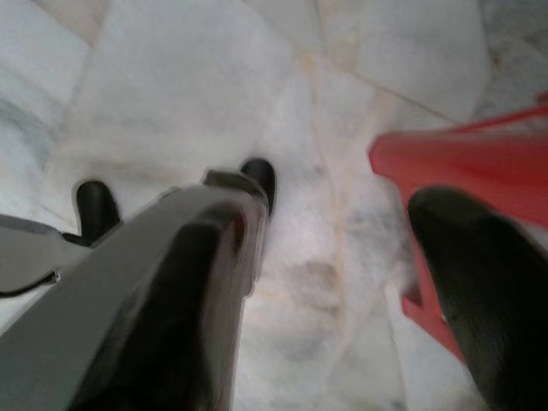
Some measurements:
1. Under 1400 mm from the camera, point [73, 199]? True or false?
True
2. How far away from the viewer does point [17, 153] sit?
~603 mm
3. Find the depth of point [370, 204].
~602 mm
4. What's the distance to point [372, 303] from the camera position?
~628 mm
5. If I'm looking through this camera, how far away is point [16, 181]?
~610 mm
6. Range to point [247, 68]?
~576 mm
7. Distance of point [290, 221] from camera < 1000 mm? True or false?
True
